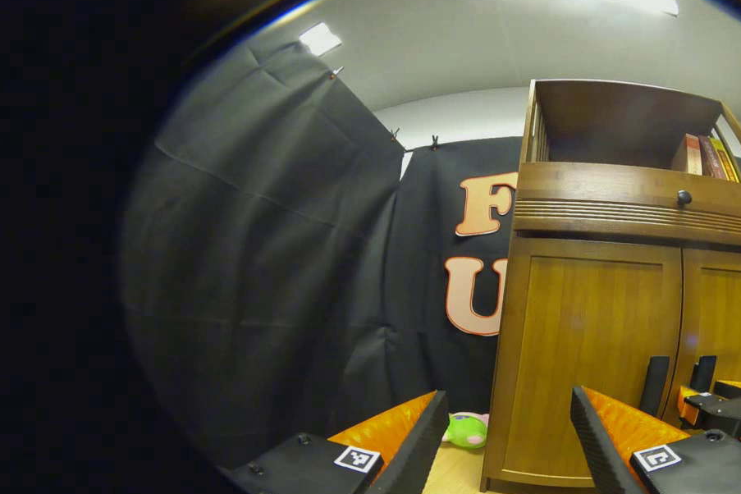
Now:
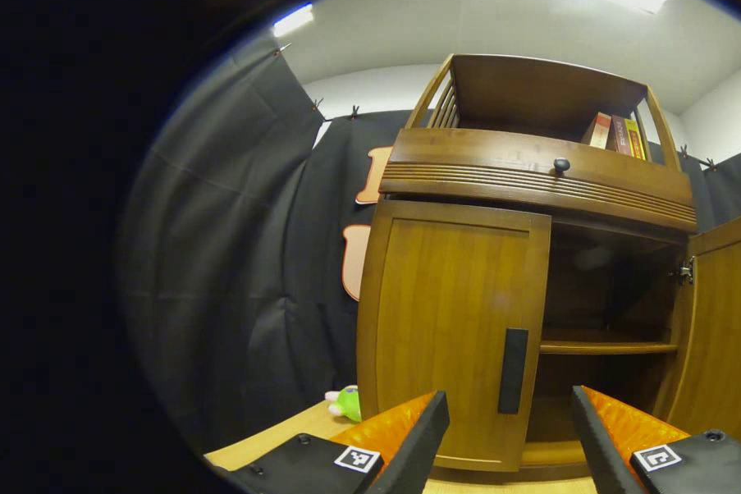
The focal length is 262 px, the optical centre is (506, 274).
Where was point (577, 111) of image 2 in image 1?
[662, 133]
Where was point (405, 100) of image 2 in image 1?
[482, 128]
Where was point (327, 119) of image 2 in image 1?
[407, 149]
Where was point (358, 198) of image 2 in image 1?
[457, 230]
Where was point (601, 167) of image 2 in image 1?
[714, 196]
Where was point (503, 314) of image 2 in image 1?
[643, 343]
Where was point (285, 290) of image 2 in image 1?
[386, 320]
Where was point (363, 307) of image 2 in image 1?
[504, 342]
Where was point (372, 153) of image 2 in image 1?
[465, 184]
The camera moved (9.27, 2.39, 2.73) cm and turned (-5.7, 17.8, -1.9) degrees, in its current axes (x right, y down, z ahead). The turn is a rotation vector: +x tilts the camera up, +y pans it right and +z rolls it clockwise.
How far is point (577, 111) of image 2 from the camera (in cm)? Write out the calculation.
Match in image 1: (662, 133)
Lens distortion: too large to triangulate
Depth ≈ 71.7 cm
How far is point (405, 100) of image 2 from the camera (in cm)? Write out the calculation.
Match in image 1: (482, 128)
Lens distortion: too large to triangulate
Depth ≈ 102.6 cm
